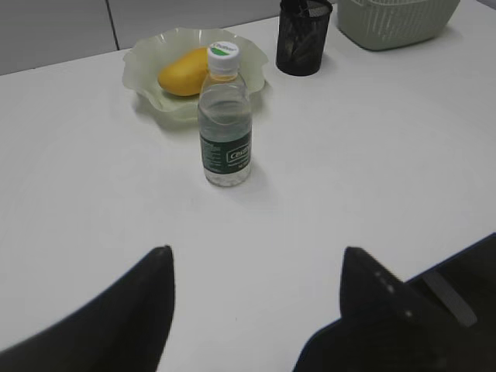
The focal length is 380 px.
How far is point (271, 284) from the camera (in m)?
0.368
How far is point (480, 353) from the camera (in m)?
0.066
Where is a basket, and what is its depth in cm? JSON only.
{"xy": [380, 25], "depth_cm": 62.2}
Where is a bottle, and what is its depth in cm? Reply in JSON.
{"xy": [225, 108], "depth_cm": 37.2}
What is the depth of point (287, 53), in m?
0.607
